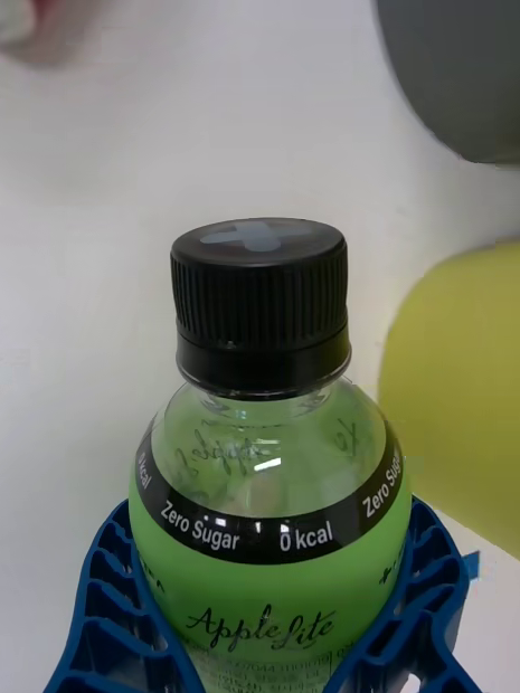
### Which is the more faraway one, the spot at pixel (17, 666) or the spot at pixel (192, 273)?
The spot at pixel (17, 666), I'd say.

### Depth estimate for the green bottle located at (268, 516), please.
It's 8.5 cm away.

### What is the depth value of the spot at pixel (95, 350)?
16.7 cm from the camera.

### Compute the depth of the spot at pixel (182, 381) in camera coordinates.
It's roughly 18.3 cm from the lens.

### what depth is the spot at pixel (349, 21) at
20.4 cm.

### For this image, determine the depth of the spot at pixel (121, 170).
That's 16.5 cm.

### Does the spot at pixel (117, 49) sit beyond the 30 cm mark from the camera? Reply YES or NO.
NO

